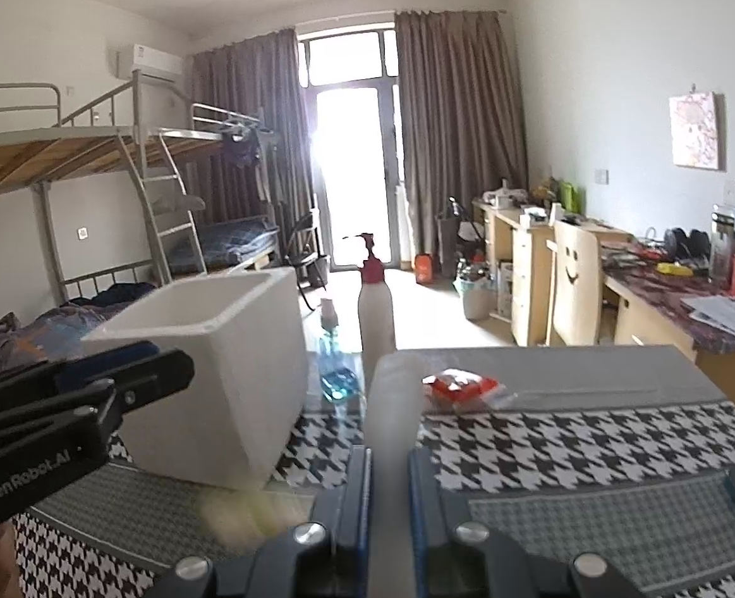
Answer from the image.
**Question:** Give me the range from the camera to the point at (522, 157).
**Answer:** 3.30 m, roughly.

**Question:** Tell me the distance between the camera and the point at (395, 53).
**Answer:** Looks like 3.31 m.

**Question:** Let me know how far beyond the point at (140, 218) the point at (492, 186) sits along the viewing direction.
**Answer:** I'd say 0.50 m.

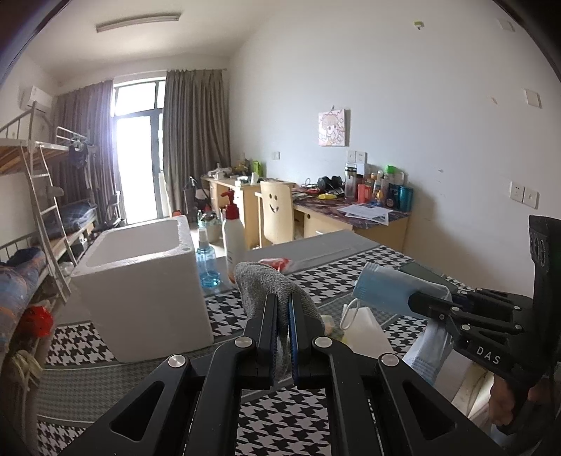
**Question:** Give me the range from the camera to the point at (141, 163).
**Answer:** 2.86 m, roughly.

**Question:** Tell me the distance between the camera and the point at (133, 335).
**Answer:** Looks like 0.22 m.

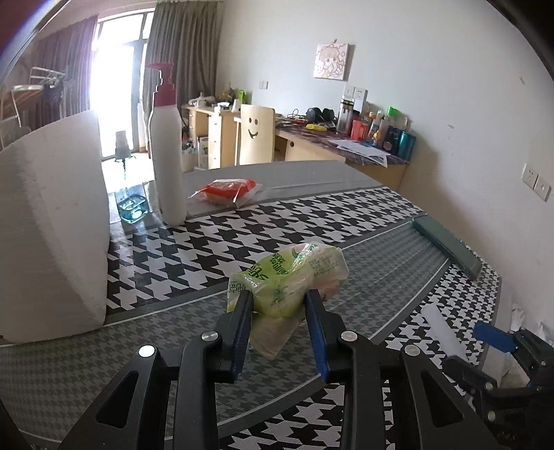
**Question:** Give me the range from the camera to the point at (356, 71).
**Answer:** 0.93 m, roughly.

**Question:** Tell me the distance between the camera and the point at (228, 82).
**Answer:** Looks like 2.27 m.

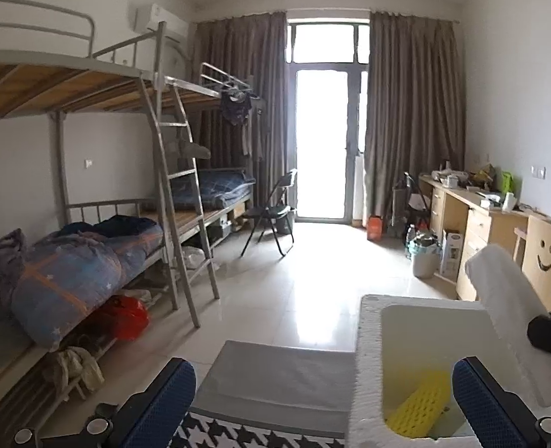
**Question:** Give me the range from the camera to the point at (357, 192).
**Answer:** 3.62 m, roughly.

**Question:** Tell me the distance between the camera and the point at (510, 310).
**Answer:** Looks like 0.14 m.

